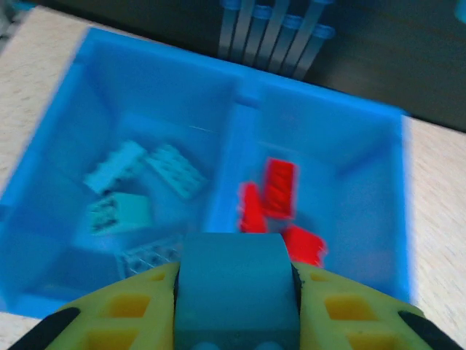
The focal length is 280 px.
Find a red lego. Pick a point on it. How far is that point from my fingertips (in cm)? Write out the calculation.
Where the fingertips would meet: at (236, 278), depth ≈ 9.3 cm
Red lego: at (280, 173), depth ≈ 32.4 cm
Ahead = object depth - fingertip depth = 32.4 - 9.3 = 23.1 cm
Right of the fingertips ≈ 5.3 cm
Down from the fingertips ≈ -3.6 cm
Total distance = √(ahead² + right² + down²) = √(23.1² + 5.3² + (-3.6)²) = 24.0 cm
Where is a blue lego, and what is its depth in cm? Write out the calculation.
Location: (237, 300)
Edge pixels: (178, 291), (295, 291)
Apparent span = 295 - 178 = 117 px
Physical span ≈ 3.0 cm
Distance from the camera = focal length × physical span / apparent span = 280 × 3.0 / 117 = 7.2 cm
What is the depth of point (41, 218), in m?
0.225
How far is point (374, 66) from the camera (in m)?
0.360
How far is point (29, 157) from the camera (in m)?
0.204
